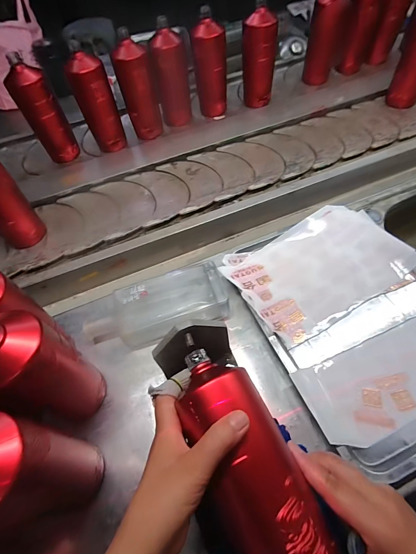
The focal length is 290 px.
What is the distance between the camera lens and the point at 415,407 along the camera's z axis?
36.8 cm

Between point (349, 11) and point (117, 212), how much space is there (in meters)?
0.761

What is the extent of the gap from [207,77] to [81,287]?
0.582 meters

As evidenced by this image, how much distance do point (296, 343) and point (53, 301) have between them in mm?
437

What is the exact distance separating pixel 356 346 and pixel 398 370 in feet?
0.198

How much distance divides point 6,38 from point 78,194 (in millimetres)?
655

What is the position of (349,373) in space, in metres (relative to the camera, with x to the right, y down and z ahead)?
(0.198, 0.135, 0.400)

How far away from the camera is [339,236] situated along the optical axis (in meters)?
0.535

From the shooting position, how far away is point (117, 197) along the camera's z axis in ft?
2.076

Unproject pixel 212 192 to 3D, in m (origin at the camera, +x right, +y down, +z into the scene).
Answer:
(0.010, -0.179, 0.605)

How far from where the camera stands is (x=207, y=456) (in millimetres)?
224

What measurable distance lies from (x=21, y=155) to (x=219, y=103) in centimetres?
54.7

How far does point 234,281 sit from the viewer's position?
1.579ft

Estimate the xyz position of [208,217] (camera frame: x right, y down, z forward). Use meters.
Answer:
(0.000, -0.118, 0.564)

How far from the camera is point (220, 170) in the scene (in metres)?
0.651

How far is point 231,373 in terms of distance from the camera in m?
0.291

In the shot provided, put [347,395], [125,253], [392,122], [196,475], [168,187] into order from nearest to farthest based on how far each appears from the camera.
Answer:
[196,475], [347,395], [125,253], [168,187], [392,122]

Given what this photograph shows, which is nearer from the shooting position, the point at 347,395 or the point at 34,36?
the point at 347,395

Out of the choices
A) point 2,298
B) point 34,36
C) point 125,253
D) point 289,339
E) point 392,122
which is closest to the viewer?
point 2,298

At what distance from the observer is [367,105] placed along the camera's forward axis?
0.730 metres

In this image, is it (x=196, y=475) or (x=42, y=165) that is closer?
(x=196, y=475)

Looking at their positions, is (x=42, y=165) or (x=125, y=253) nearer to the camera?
(x=125, y=253)

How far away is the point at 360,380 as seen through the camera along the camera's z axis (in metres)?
0.394
